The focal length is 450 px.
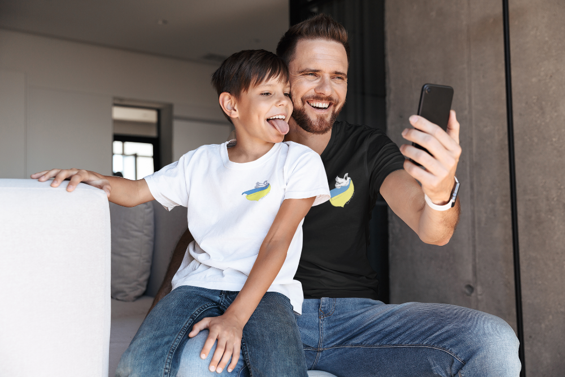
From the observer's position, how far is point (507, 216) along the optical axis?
2.19 m

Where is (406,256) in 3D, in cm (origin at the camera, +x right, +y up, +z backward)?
(73, -40, -268)

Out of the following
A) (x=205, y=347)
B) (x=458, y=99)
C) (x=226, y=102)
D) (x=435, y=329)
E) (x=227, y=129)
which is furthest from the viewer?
(x=227, y=129)

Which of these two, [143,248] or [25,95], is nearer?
[143,248]

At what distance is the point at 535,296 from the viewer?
2049 millimetres

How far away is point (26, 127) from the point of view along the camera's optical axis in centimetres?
596

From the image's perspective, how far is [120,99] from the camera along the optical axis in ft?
22.2

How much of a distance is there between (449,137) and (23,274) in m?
0.83

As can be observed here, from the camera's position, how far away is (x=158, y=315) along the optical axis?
102 centimetres

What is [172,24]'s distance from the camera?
5656 millimetres

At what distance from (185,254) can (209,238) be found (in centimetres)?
25

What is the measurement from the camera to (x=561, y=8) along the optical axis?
78.6 inches

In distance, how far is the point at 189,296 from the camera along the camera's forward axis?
109 centimetres

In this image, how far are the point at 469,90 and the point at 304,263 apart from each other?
1491mm

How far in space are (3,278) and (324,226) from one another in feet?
3.00

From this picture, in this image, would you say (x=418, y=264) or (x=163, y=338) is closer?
(x=163, y=338)

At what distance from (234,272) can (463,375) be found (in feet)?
1.91

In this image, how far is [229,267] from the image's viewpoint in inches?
45.2

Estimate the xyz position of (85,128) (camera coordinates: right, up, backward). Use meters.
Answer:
(-2.78, 0.84, -6.37)

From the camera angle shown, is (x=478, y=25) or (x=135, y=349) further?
(x=478, y=25)

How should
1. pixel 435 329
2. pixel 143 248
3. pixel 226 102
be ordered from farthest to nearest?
pixel 143 248, pixel 226 102, pixel 435 329

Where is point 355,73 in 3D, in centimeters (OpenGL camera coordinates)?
(50, 79, -311)

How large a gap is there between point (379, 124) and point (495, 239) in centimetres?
100
